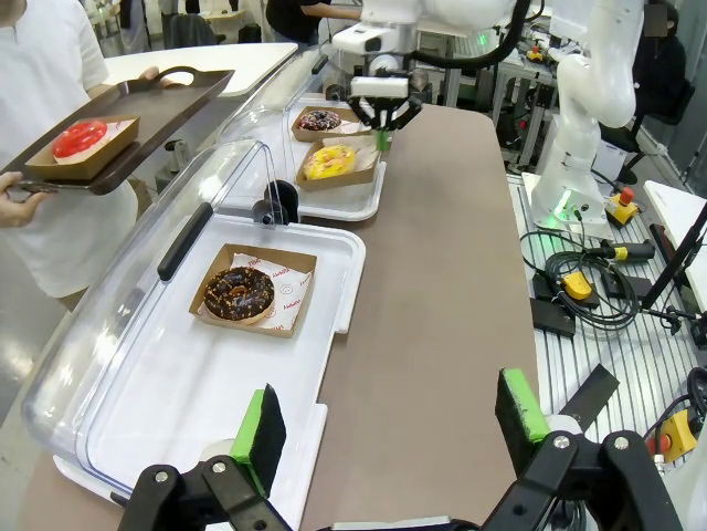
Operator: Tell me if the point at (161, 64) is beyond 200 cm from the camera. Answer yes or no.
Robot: no
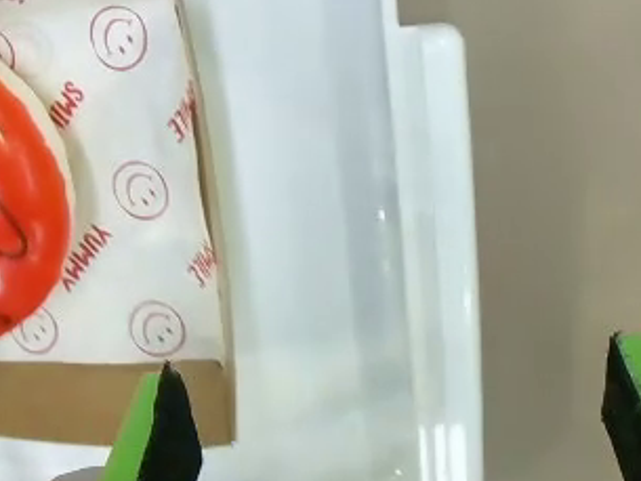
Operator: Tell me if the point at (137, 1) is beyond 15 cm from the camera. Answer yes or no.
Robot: yes
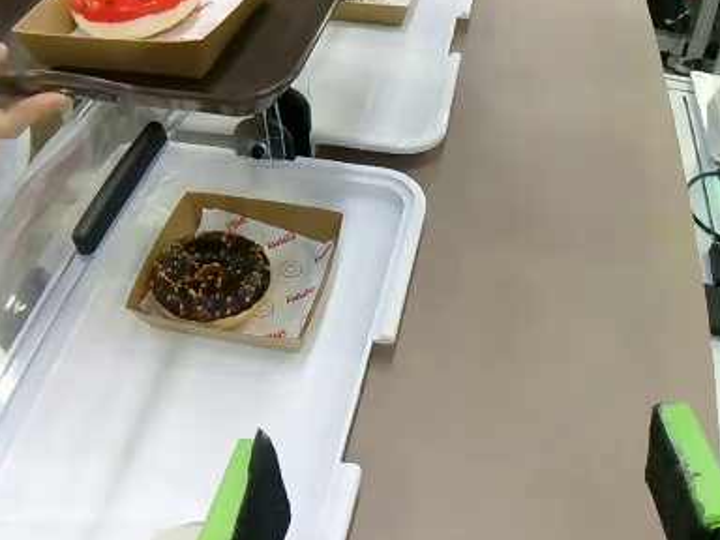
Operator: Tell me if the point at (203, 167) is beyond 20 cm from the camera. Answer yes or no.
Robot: yes
